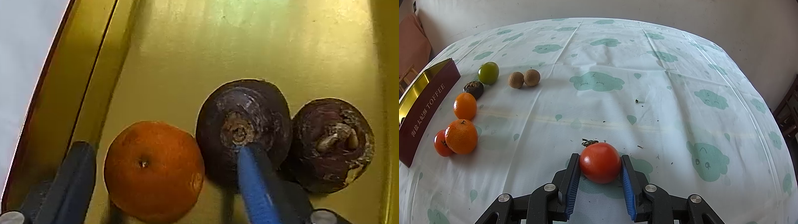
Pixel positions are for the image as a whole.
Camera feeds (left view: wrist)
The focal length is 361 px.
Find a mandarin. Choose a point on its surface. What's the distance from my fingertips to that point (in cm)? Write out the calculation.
Where the fingertips would meet: pixel (166, 152), depth ≈ 13.1 cm
Mandarin: pixel (155, 172), depth ≈ 11.9 cm
Ahead = object depth - fingertip depth = 11.9 - 13.1 = -1.2 cm
Right of the fingertips ≈ -0.4 cm
Down from the fingertips ≈ 0.4 cm
Straight-line distance = √(ahead² + right² + down²) = √((-1.2)² + (-0.4)² + 0.4²) = 1.3 cm
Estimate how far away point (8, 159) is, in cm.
15.0
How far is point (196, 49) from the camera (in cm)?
17.5
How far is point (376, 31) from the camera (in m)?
0.178
